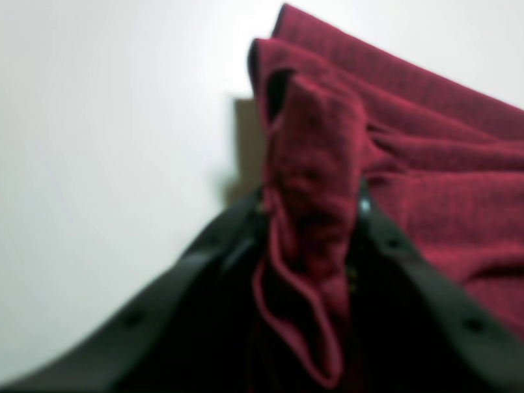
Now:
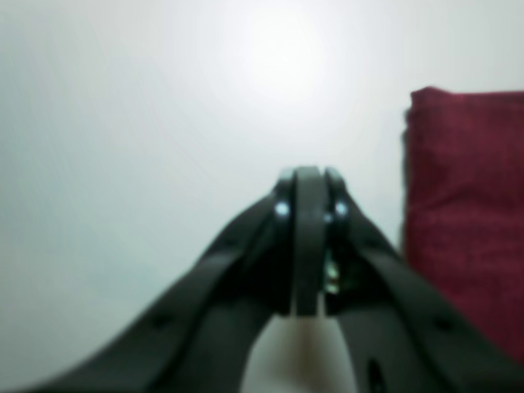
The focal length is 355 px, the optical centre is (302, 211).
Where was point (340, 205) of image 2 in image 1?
on the gripper
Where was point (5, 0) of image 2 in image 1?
out of view
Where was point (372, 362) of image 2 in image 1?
on the gripper
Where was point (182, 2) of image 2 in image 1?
out of view
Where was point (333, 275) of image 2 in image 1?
on the gripper
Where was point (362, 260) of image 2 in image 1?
on the gripper
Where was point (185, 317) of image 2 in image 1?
on the gripper
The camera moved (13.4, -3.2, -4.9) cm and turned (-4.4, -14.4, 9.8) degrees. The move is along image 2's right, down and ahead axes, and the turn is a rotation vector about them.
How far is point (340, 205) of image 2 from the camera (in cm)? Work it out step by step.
Same point in image 1: it moves with the camera, so can't triangulate
Depth ≈ 10.0 cm
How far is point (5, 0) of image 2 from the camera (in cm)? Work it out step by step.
Same point in image 1: out of view, so can't triangulate
Depth ≈ 17.2 cm
